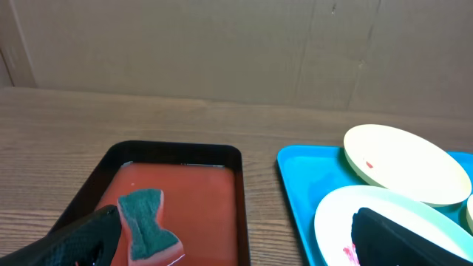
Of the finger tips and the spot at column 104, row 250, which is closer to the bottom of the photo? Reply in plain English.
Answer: The spot at column 104, row 250 is closer to the bottom edge than the finger tips.
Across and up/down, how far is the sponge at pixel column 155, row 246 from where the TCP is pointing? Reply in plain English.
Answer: You'd go 3.0 inches to the left and 4.8 inches down.
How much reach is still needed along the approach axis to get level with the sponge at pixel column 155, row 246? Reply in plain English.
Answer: Roughly 3.3 inches.
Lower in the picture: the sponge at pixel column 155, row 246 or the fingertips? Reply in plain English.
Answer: The sponge at pixel column 155, row 246 is lower in the picture.
